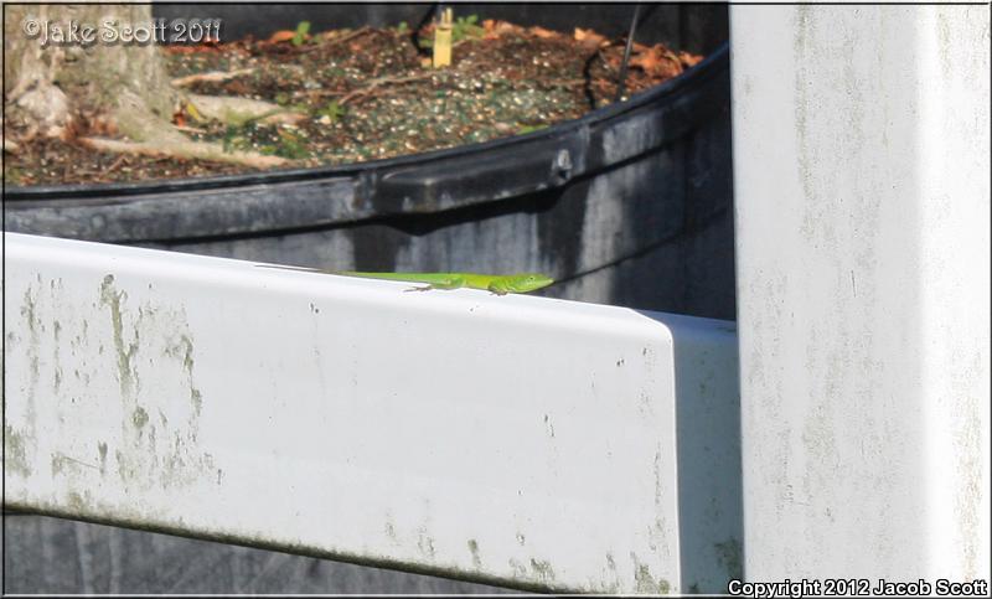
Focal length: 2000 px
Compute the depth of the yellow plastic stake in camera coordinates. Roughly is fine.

1.6 m

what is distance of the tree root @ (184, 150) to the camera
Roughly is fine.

1.4 m

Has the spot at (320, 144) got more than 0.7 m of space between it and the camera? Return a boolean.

true

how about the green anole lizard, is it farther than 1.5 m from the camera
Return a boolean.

false

